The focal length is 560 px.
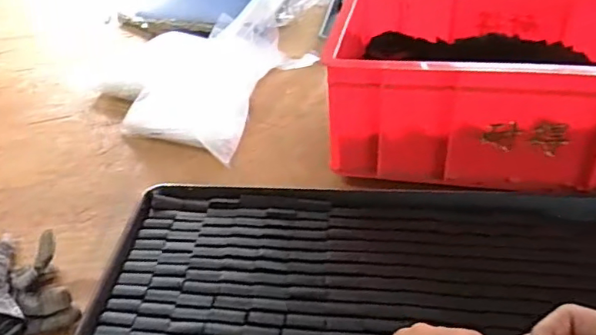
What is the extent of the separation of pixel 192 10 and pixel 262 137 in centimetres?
48.1

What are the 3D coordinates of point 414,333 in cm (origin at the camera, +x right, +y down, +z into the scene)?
(7.5, 10.9, 37.4)

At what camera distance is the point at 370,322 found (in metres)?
0.485

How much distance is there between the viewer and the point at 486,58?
76.6cm

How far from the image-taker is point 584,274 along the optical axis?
20.05 inches

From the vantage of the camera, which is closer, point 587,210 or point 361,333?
point 361,333

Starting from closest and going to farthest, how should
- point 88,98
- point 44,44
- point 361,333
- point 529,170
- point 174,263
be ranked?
point 361,333 < point 174,263 < point 529,170 < point 88,98 < point 44,44

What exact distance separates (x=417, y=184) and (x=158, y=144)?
335 millimetres

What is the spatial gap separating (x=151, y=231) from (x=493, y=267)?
0.336m

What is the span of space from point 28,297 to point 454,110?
447mm

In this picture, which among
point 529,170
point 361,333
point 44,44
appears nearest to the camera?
point 361,333

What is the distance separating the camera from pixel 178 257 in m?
0.547

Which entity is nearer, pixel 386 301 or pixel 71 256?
pixel 386 301

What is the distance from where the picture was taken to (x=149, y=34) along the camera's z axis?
100.2 cm

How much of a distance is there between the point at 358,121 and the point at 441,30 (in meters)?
0.281

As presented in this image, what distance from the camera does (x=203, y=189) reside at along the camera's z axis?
61.7cm

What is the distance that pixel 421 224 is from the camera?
0.586 m

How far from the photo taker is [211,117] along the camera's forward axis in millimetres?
725

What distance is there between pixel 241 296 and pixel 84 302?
0.477 ft

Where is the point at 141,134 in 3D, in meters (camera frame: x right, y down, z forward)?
(-0.214, -0.045, 0.746)

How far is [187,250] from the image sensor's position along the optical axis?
0.554m

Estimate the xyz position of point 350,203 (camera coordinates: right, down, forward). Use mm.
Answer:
(53, 39, 603)

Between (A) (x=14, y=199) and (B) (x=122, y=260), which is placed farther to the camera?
(A) (x=14, y=199)
